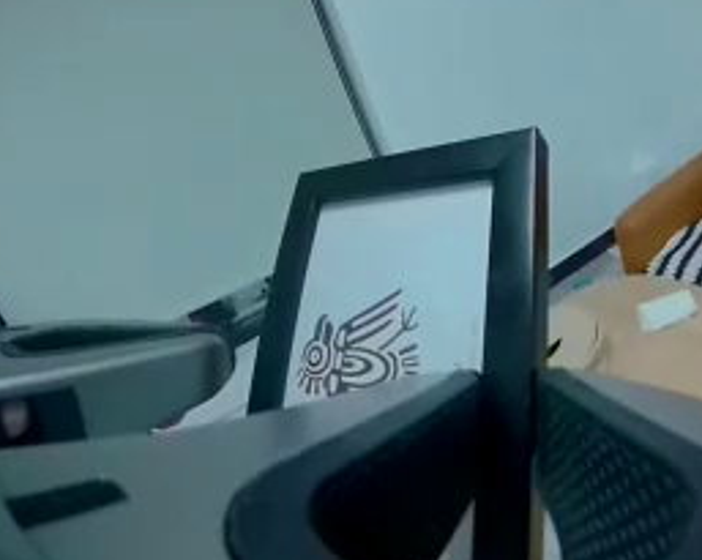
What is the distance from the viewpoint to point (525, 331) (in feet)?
0.387

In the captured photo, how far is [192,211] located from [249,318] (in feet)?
1.837

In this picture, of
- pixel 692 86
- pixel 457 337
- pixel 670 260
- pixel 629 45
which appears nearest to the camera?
pixel 457 337

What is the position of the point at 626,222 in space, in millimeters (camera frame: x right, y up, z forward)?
(747, 131, 955)

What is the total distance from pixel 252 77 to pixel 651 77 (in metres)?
1.595

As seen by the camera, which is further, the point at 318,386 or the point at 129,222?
the point at 129,222

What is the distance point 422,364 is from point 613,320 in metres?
0.842

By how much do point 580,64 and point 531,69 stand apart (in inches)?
10.88

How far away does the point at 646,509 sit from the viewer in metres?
0.063

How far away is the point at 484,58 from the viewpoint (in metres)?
1.427

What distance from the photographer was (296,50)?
4.910 feet

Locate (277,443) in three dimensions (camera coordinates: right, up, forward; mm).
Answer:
(-14, -30, 80)

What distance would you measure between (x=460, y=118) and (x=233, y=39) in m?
0.939

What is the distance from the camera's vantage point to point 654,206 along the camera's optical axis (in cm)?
94.6

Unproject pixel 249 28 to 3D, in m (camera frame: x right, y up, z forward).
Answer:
(-0.445, 0.920, 1.454)

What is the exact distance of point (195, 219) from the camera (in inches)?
64.82

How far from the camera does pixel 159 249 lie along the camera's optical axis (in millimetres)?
1662

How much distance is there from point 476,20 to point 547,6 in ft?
1.227

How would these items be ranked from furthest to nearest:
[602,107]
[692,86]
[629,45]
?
[602,107]
[629,45]
[692,86]

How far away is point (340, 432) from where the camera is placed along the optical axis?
0.085 m

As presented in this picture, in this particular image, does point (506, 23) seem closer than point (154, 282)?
Yes

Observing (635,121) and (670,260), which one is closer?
(670,260)

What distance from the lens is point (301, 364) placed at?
0.168 m
